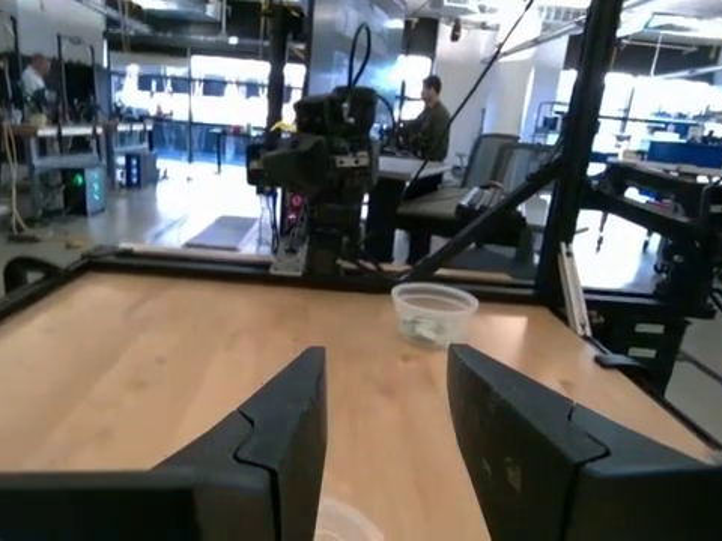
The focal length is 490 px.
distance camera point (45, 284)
The distance from the camera to point (45, 284) is 0.64 m.

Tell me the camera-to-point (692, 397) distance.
The distance between the lens and point (692, 397) is 2.41 m.

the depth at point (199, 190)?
The camera sees point (199, 190) at a depth of 5.12 m.

